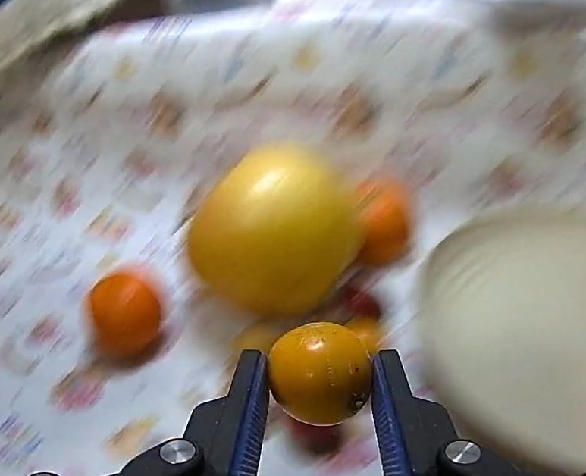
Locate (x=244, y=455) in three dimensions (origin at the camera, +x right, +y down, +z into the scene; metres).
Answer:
(-0.009, 0.040, 0.080)

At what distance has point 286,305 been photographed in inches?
8.43

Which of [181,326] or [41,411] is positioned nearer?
[41,411]

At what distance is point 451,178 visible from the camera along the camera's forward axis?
0.284 metres

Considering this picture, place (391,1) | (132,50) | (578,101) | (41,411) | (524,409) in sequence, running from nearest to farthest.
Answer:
1. (524,409)
2. (41,411)
3. (578,101)
4. (391,1)
5. (132,50)

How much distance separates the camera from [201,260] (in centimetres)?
20.9

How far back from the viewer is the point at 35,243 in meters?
0.342

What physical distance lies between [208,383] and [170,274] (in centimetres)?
9.9

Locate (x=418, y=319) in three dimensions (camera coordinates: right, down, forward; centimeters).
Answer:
(6.3, 4.1, 22.4)

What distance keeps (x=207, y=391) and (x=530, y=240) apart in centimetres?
20.3

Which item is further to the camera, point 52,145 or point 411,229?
point 52,145

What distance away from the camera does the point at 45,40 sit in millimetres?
289

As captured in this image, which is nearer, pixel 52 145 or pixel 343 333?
pixel 343 333

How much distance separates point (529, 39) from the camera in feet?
0.764

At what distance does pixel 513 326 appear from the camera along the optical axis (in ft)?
0.699

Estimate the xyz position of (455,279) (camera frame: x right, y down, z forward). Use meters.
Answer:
(0.090, 0.023, 0.248)

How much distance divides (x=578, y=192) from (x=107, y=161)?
0.347m

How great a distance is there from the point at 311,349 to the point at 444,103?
208 mm

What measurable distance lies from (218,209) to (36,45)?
0.735 ft

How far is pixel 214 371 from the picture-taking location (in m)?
0.217

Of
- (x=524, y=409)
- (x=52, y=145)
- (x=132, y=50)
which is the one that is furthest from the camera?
(x=52, y=145)

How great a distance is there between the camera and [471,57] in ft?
0.815

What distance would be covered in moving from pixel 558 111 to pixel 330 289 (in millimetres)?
181
